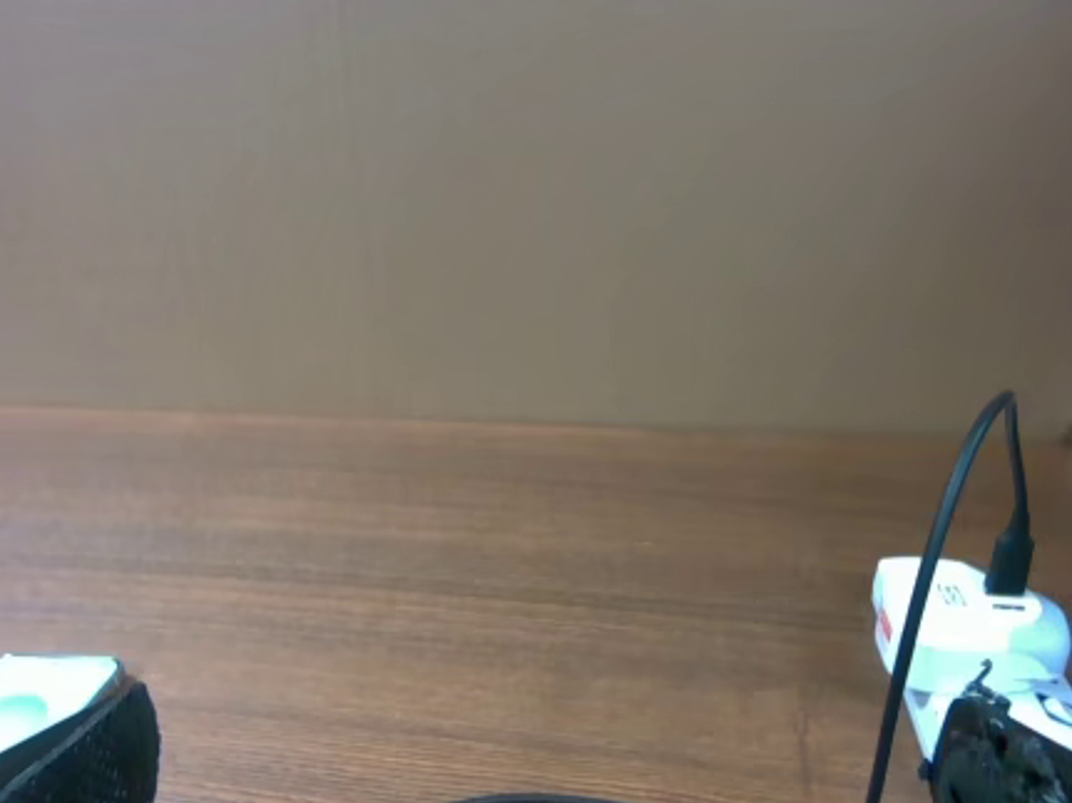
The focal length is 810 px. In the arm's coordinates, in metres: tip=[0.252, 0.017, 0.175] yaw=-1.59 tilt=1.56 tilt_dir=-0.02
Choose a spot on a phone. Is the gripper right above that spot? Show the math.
Phone: pixel (26, 692)
Going straight down, the gripper lands: below the image
Gap right in the image ~ -0.241 m
Gap up in the image ~ 0.210 m
Image right, in the arm's axes = (cos(yaw), sin(yaw)) = (cos(-1.59), sin(-1.59)) = (-0.019, -1.000)
Image up, in the arm's axes = (-sin(yaw), cos(yaw)) = (1.000, -0.019)
Move = gap right * image right + gap up * image up = -0.241 * (-0.019, -1.000) + 0.210 * (1.000, -0.019) = (0.215, 0.237) m
Goal = tip + move = (0.252, 0.017) + (0.215, 0.237) = (0.467, 0.254) m
Distance to move = sqrt(0.215**2 + 0.237**2) = 0.320 m
Lined up (within 0.02 m)? 0.320 >= 0.02, so no
